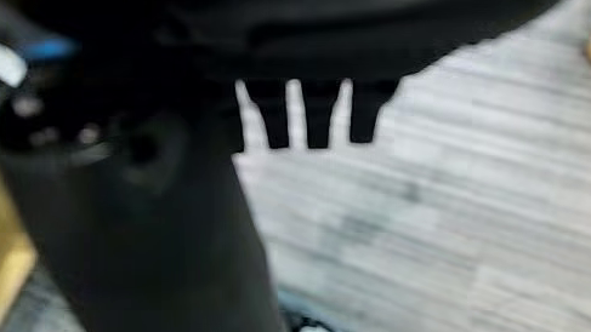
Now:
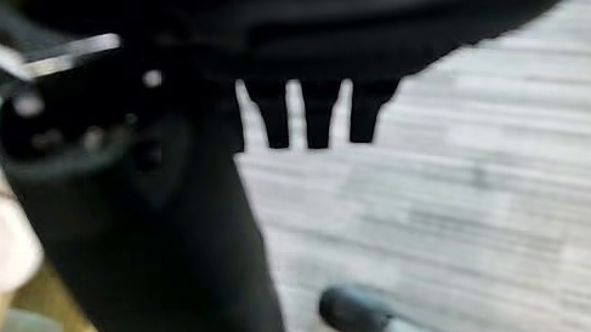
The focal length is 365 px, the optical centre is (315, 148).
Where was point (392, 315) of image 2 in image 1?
[309, 320]
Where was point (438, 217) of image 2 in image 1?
[370, 225]
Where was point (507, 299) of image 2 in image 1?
[421, 311]
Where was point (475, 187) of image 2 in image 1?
[408, 200]
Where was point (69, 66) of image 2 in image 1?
moved
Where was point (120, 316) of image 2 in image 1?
on the gripper
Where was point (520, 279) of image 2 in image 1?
[435, 292]
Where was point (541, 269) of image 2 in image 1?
[456, 285]
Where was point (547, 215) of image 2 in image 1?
[470, 234]
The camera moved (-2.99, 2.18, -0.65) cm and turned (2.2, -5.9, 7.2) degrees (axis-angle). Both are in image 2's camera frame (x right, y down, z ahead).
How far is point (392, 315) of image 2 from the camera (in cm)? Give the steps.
Same point in image 1: (309, 320)
Lens distortion: small
Corrected for the turn = (309, 320) rotated by (-2.2, 5.9, -7.2) degrees = (370, 336)
Parallax in x = 370 - 392 = -22 px
Pixels from centre = 370 - 315 = 55 px
Depth = (focal length · move right - pixels from centre · move ahead) / parallax = (365 · (-2.99) - 55 · (-0.65)) / (-22) = (-1091.35 - (-35.75)) / (-22) = -1055.6 / (-22) = 48.0 cm
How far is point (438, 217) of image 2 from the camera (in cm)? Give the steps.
Same point in image 1: (370, 225)
Lens distortion: small
Corrected for the turn = (370, 225) rotated by (-2.2, 5.9, -7.2) degrees = (420, 231)
Parallax in x = 420 - 438 = -18 px
Pixels from centre = 420 - 315 = 105 px
Depth = (focal length · move right - pixels from centre · move ahead) / parallax = (365 · (-2.99) - 105 · (-0.65)) / (-18) = (-1091.35 - (-68.25)) / (-18) = -1023.1 / (-18) = 56.8 cm
